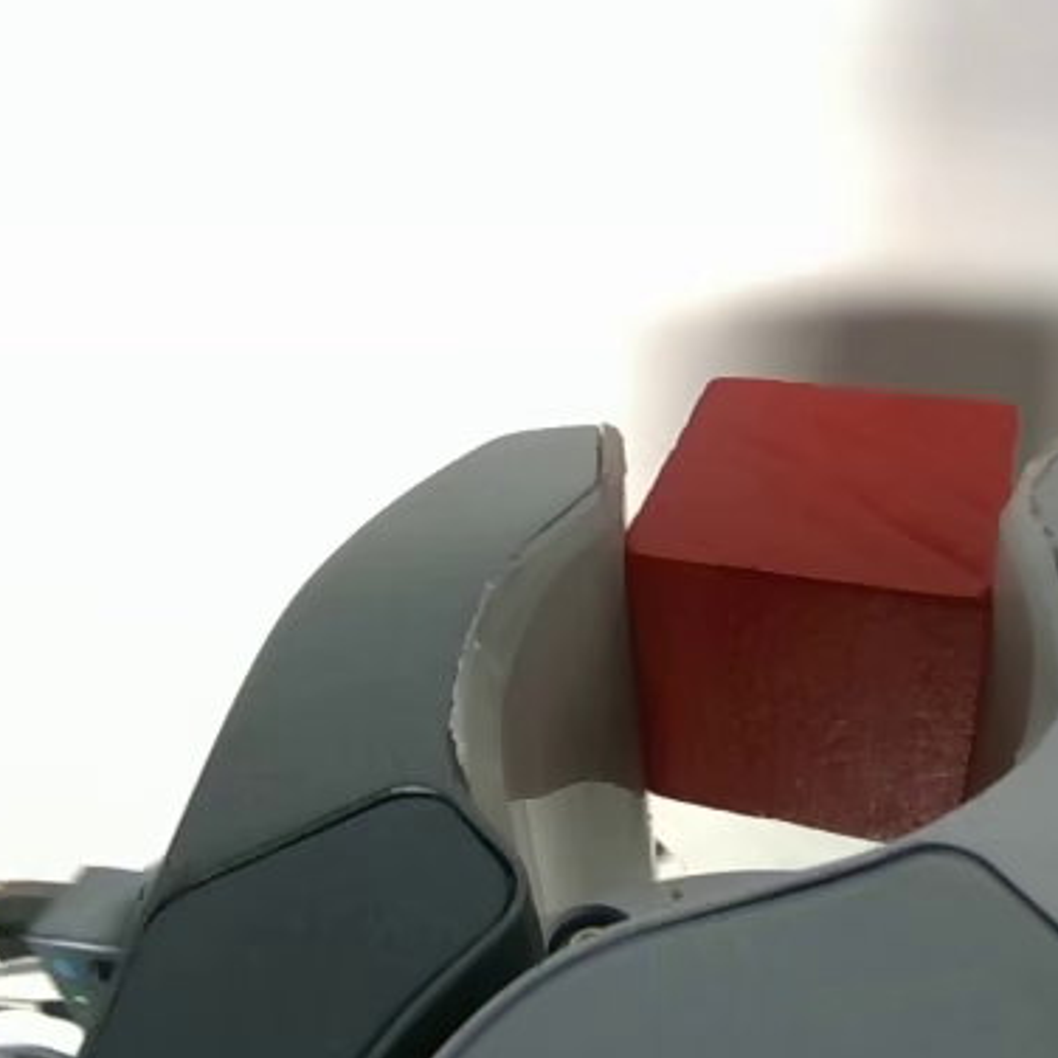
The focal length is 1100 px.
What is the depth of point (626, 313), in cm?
21.8
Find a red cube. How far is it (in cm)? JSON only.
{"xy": [811, 541], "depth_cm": 11.2}
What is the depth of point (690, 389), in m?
0.223
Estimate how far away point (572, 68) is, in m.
0.196
